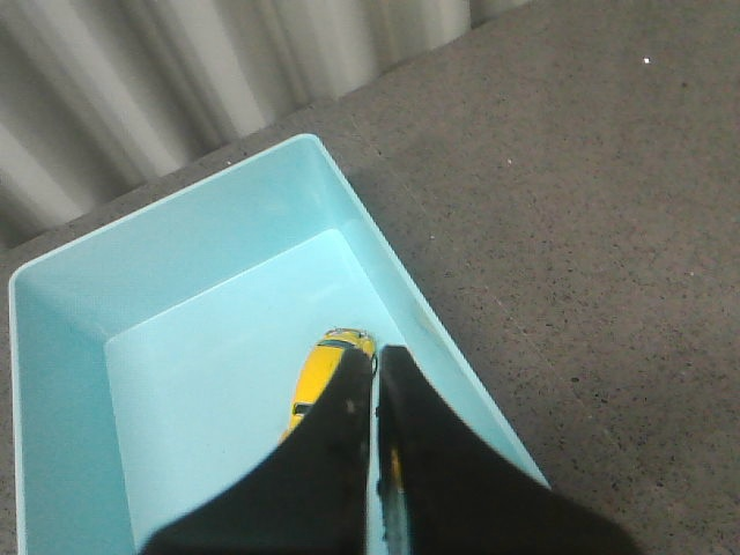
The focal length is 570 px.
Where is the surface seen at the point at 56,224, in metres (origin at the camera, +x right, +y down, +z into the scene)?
(-0.323, -0.030, 0.589)

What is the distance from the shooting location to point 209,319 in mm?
459

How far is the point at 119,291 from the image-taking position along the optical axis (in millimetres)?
440

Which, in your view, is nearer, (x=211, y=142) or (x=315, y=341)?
(x=315, y=341)

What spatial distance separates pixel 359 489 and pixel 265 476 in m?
0.011

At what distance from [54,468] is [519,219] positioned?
0.370 m

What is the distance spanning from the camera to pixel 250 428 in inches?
15.57

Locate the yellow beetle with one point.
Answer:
[322,375]

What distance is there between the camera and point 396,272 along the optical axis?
1.110ft

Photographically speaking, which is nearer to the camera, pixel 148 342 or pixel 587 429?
pixel 587 429

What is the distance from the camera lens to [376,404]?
0.896ft

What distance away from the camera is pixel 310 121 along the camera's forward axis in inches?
24.01

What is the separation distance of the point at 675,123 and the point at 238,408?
442 mm

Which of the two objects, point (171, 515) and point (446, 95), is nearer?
point (171, 515)

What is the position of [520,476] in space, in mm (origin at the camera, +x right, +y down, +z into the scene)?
(18, 26, 68)

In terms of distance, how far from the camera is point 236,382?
1.376ft

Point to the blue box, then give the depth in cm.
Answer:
(175, 260), 44.3 cm

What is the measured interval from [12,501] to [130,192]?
1.019 ft

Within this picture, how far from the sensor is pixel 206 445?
0.394 metres
